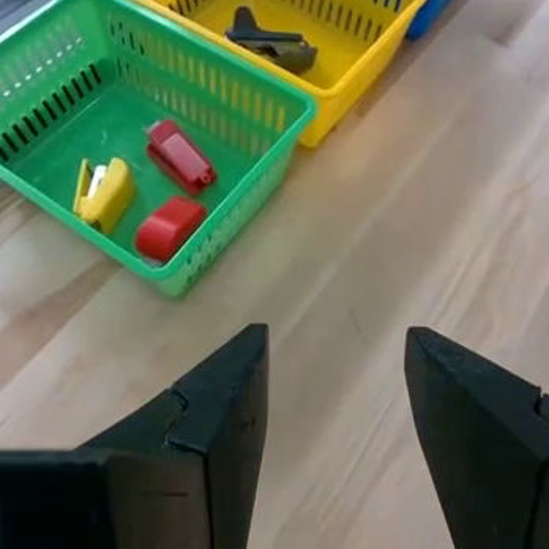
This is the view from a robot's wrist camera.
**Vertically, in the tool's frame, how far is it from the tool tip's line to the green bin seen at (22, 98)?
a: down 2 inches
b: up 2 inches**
b

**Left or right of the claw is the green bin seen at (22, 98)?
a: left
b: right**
a

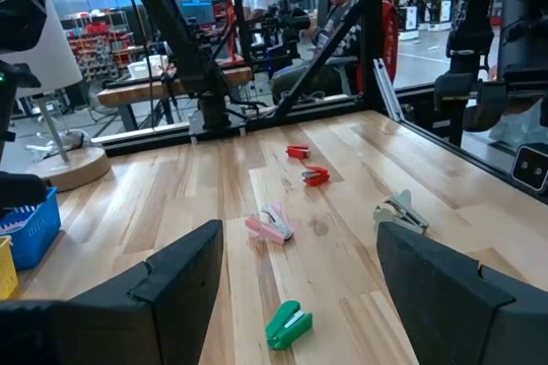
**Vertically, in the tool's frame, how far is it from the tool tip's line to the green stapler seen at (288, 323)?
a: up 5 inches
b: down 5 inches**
b

